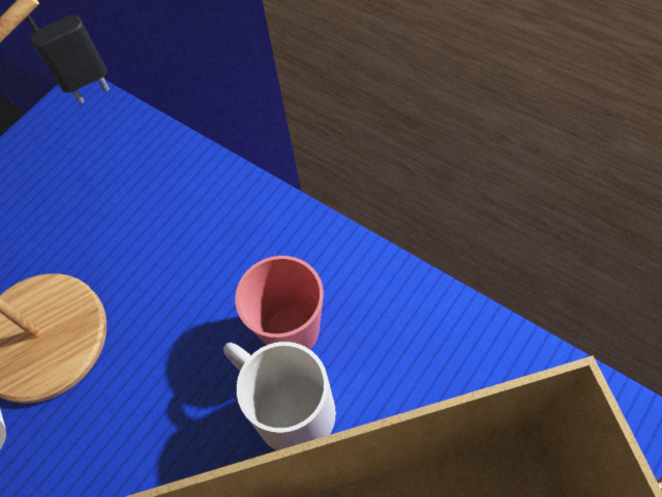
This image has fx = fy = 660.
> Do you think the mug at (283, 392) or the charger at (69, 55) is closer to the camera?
The charger.
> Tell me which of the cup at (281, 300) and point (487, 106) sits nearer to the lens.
The cup at (281, 300).
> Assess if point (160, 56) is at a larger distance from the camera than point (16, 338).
Yes.
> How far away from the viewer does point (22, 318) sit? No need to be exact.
24 inches.
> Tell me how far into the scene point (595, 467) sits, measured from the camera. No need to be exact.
18 inches.
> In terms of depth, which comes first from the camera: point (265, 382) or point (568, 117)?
Point (265, 382).
